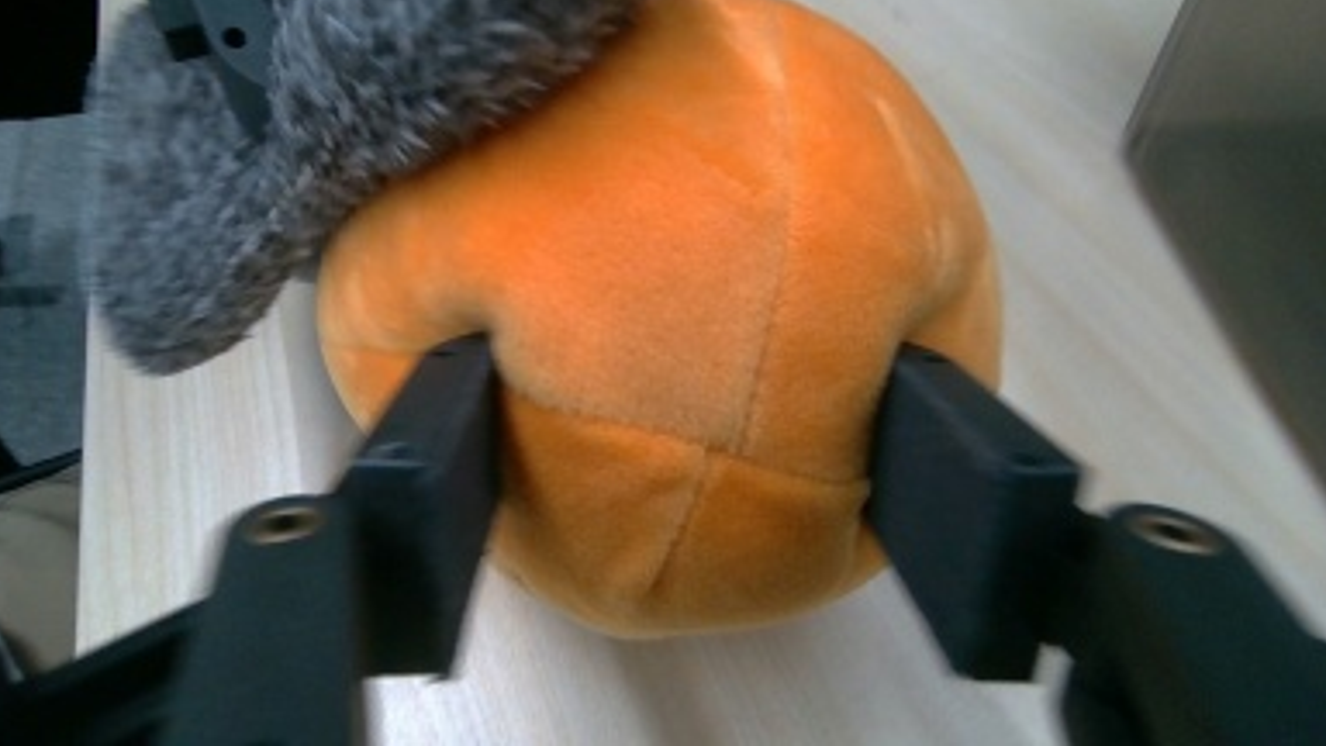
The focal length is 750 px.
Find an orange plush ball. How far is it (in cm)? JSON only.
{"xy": [699, 240], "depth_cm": 8.2}
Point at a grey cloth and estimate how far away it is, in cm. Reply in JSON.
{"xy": [443, 12], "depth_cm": 9.4}
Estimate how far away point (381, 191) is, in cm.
11.3
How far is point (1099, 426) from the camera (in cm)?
20.7
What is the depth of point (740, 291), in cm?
8.2
